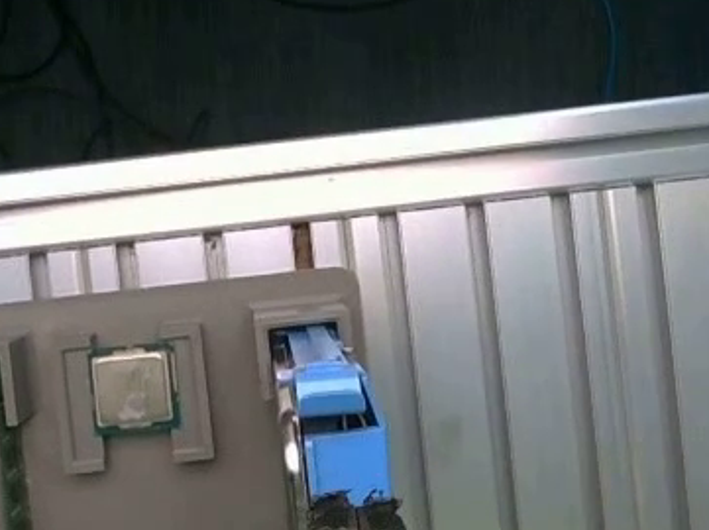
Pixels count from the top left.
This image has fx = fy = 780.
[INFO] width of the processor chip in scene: 0.03 m.
